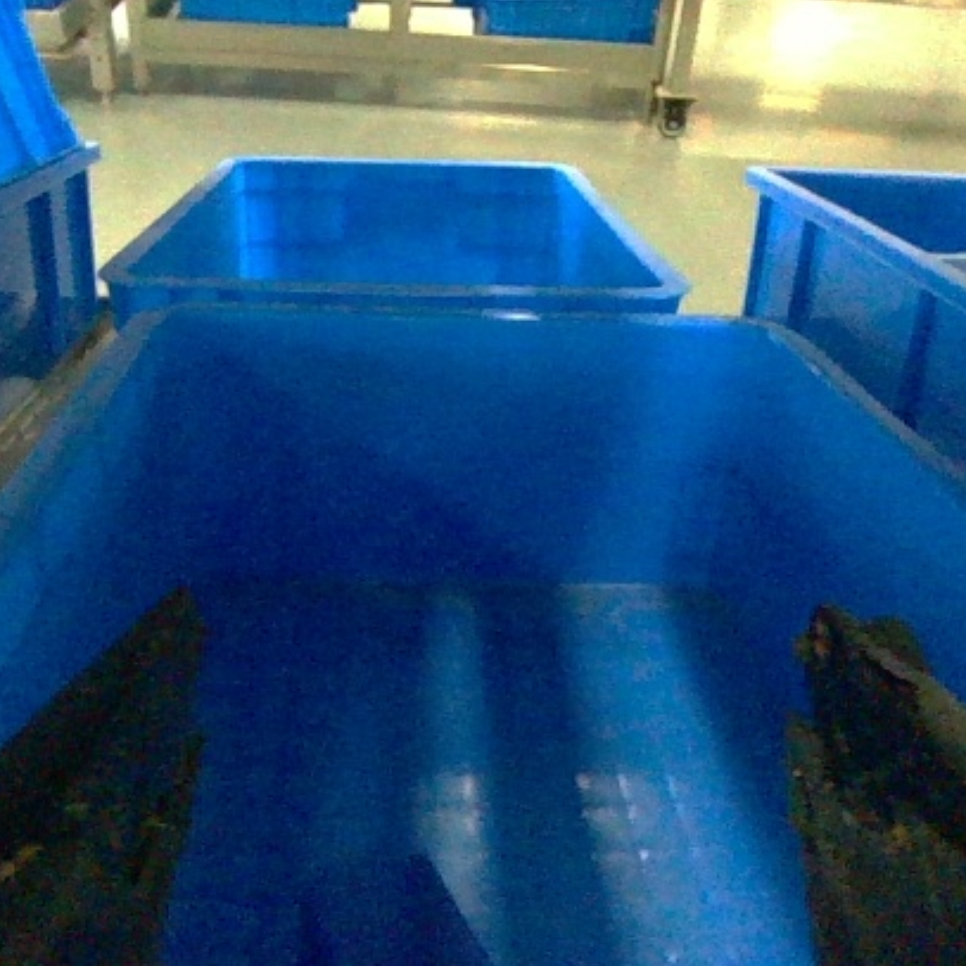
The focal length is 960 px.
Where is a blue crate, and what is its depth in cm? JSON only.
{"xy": [314, 231], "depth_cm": 90.3}
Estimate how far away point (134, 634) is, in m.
0.098
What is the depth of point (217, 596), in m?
0.511
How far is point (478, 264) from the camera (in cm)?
91.4
